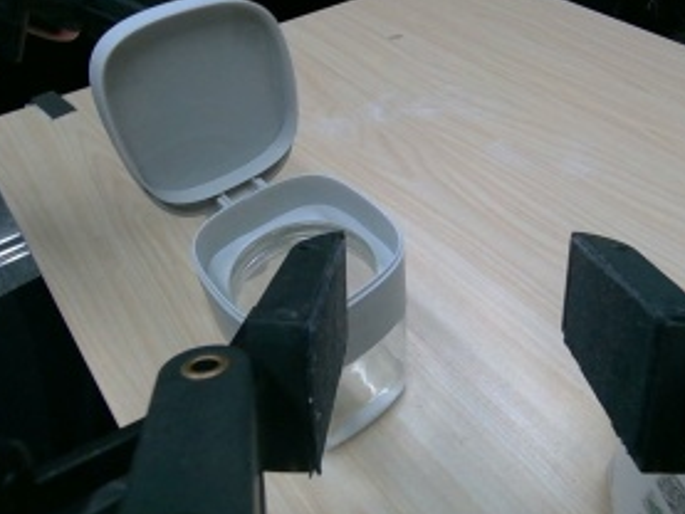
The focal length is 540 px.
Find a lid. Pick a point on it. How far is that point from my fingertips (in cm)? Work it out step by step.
Where the fingertips would meet: pixel (454, 270), depth ≈ 11.2 cm
Lid: pixel (191, 85), depth ≈ 20.7 cm
Forward = object depth - fingertip depth = 20.7 - 11.2 = 9.5 cm
Right of the fingertips ≈ -9.4 cm
Down from the fingertips ≈ -6.6 cm
Distance = sqrt(forward^2 + right^2 + down^2) = sqrt(9.5^2 + (-9.4)^2 + (-6.6)^2) = 14.9 cm
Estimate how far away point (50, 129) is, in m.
0.442
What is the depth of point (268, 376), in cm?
7.3
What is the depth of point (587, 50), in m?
0.543
